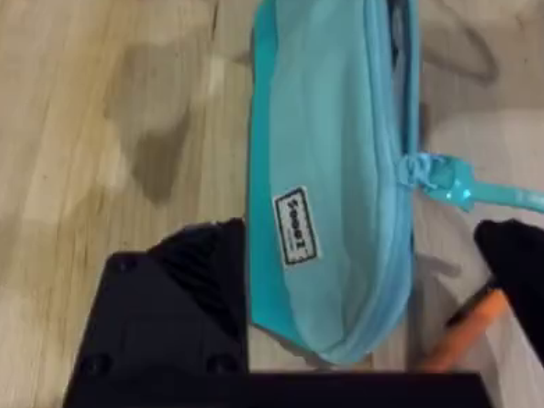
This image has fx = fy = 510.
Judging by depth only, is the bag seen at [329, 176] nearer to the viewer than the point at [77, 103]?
Yes
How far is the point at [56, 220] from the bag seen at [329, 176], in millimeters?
148 mm
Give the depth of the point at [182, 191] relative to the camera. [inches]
11 in
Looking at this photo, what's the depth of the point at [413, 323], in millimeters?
261 mm
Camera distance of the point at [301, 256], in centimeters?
22 cm
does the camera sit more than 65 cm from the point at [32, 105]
No
